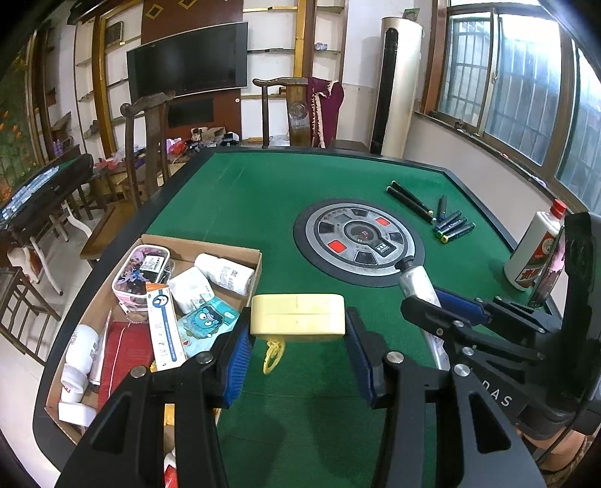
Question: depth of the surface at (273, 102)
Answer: Roughly 188.3 centimetres

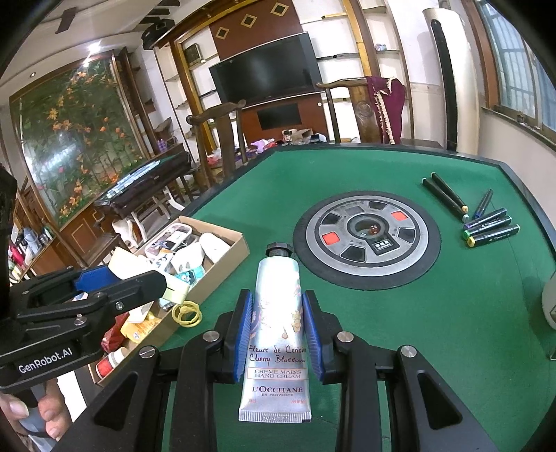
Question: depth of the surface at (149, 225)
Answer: Roughly 249.7 centimetres

